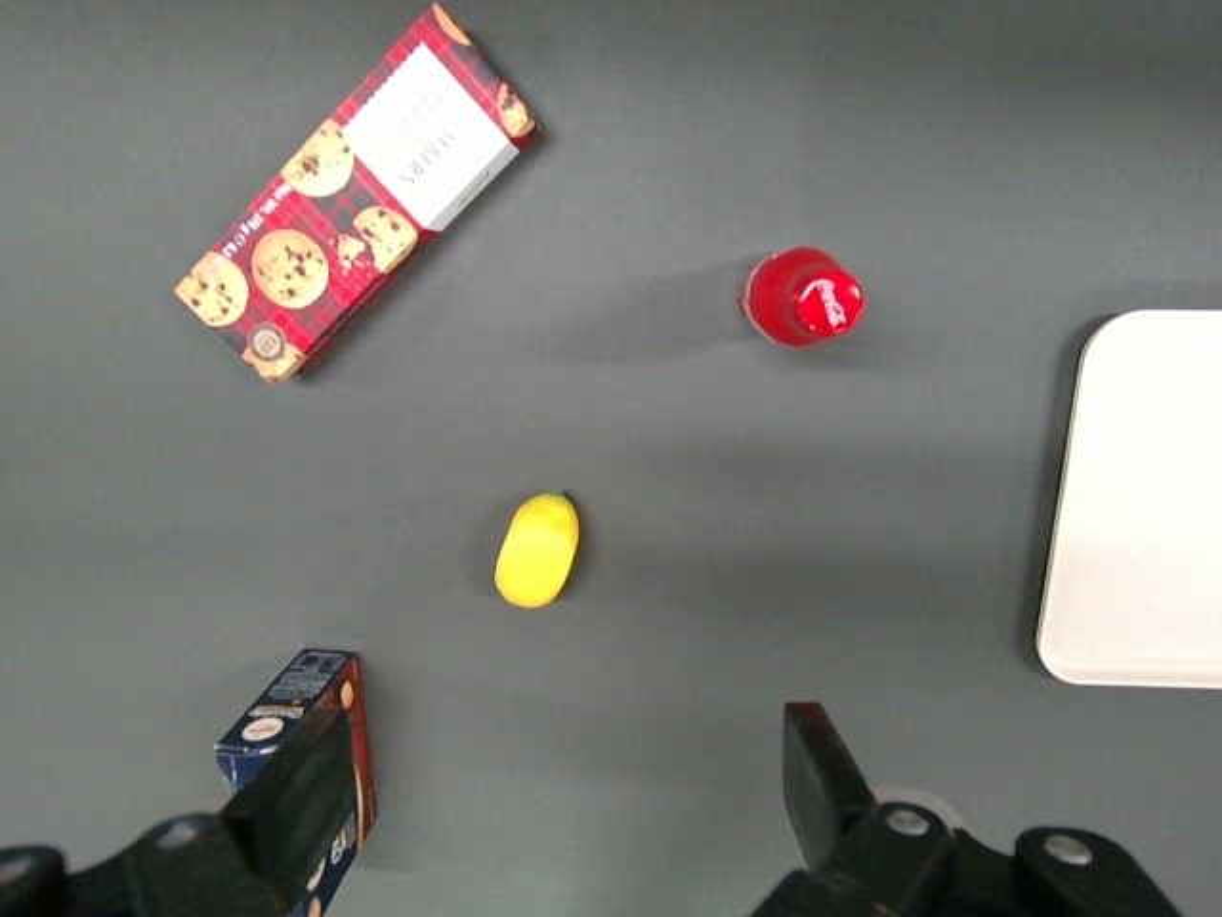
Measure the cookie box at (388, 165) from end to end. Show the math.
Real size ≈ 23.5 cm
Edge pixels: (220, 334), (489, 65)
Size in the image = √((489 − 220)² + (334 − 65)²) = 380 px
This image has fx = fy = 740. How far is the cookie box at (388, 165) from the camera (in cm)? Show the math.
Distance from the camera = focal length × real size ÷ size in the image = 740 × 23.5 ÷ 380 = 45.8 cm
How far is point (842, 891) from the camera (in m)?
0.083
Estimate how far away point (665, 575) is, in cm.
53.8
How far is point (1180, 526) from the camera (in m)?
0.509
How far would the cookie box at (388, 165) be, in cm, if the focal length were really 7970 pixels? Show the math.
Distance from the camera = focal length × real size ÷ size in the image = 7970 × 23.5 ÷ 380 = 492.9 cm
